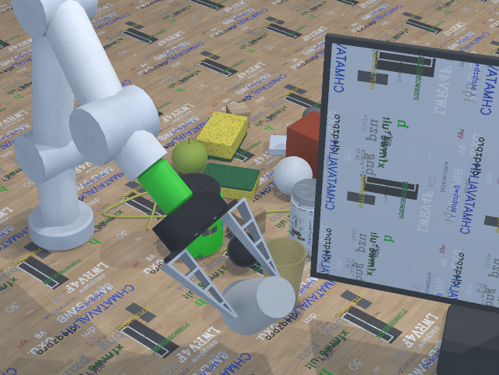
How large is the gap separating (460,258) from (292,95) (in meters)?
0.747

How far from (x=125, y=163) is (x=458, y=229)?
0.441m

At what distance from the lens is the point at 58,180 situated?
151.3cm

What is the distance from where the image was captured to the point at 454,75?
46.20 inches

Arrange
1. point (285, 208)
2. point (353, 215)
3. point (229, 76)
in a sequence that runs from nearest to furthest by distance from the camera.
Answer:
point (353, 215) < point (285, 208) < point (229, 76)

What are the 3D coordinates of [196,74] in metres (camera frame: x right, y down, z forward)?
(-0.109, -0.234, 2.050)

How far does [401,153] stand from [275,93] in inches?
30.05

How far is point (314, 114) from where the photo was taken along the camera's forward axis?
175.2 centimetres

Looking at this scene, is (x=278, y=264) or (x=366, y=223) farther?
(x=278, y=264)

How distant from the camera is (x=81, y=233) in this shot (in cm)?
156.2

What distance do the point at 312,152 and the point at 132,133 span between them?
0.527 meters

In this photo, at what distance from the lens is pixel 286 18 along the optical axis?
227.7 cm

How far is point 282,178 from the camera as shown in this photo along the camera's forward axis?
5.451ft

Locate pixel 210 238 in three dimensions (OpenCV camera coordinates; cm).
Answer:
(-6.1, 7.9, 153.6)

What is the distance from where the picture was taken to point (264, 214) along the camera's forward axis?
1.589 meters

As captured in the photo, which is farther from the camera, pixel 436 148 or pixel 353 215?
pixel 353 215

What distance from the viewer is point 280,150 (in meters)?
1.794

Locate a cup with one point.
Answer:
(258, 303)
